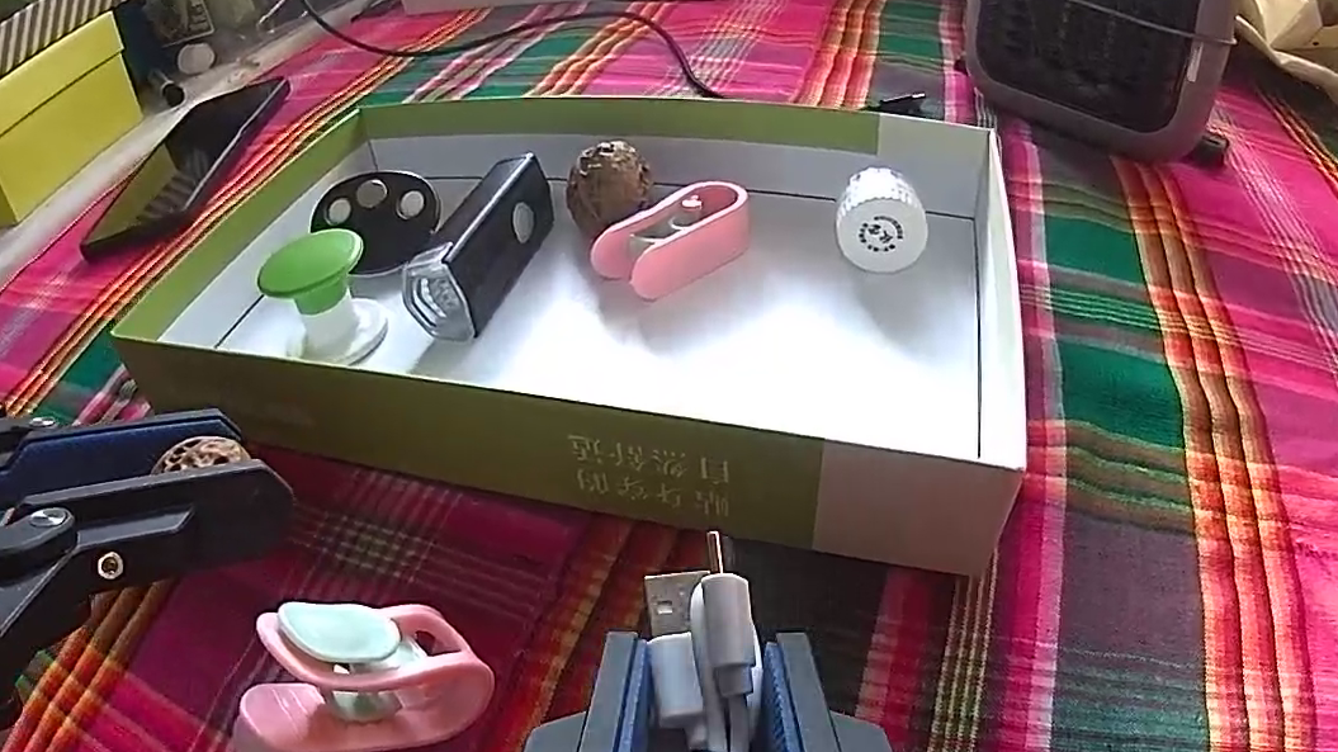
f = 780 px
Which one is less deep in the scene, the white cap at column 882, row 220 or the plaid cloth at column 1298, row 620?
The plaid cloth.
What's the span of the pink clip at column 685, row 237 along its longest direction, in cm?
4.8 cm.
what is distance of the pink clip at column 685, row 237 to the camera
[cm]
21.6 cm.
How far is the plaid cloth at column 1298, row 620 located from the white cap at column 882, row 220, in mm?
156 mm.
